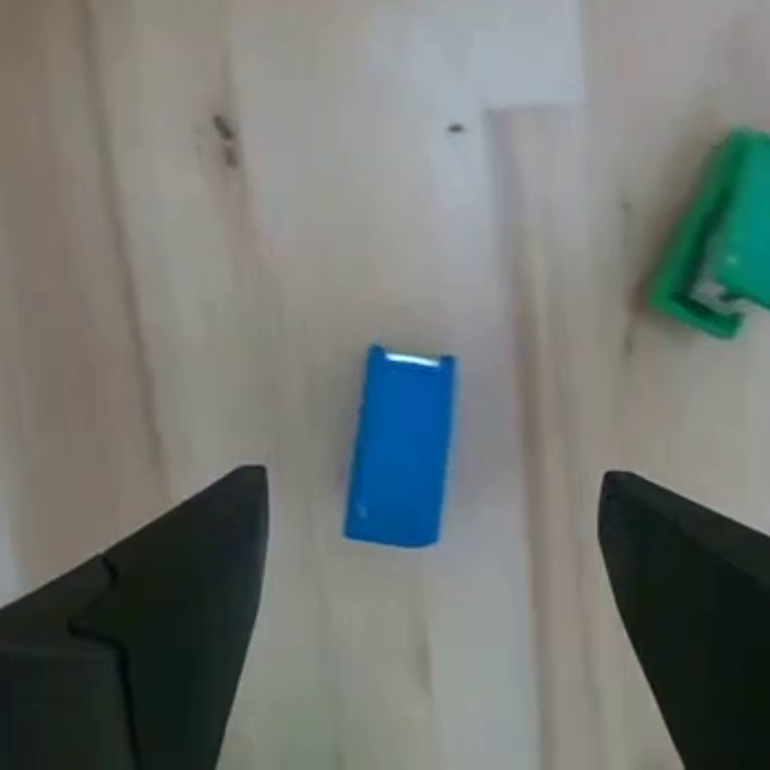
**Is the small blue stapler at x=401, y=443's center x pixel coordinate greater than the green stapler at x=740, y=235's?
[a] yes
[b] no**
b

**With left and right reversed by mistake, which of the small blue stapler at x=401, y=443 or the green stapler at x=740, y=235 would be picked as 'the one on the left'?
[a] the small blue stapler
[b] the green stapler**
b

